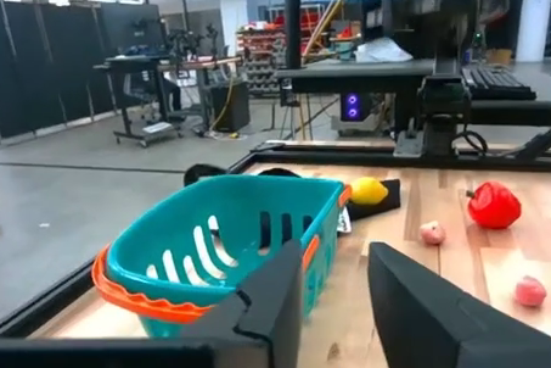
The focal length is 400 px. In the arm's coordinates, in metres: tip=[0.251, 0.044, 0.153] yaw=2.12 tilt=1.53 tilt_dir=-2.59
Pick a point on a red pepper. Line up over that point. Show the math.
Red pepper: pixel (493, 205)
Spot straight below the gripper: below the image
Offset right in the image ≈ 0.217 m
Offset up in the image ≈ 0.350 m
Image right, in the arm's axes = (cos(yaw), sin(yaw)) = (cos(2.12), sin(2.12)) = (-0.522, 0.853)
Image up, in the arm's axes = (-sin(yaw), cos(yaw)) = (-0.853, -0.522)
Move = offset right × image right + offset up × image up = 0.217 × (-0.522, 0.853) + 0.350 × (-0.853, -0.522) = (-0.412, 0.002) m
New position = tip + move = (0.251, 0.044) + (-0.412, 0.002) = (-0.161, 0.046) m
Length of the move = √((-0.412)² + 0.002²) = 0.412 m
Lined up already (within 0.02 m)? 0.412 ≥ 0.02, so no
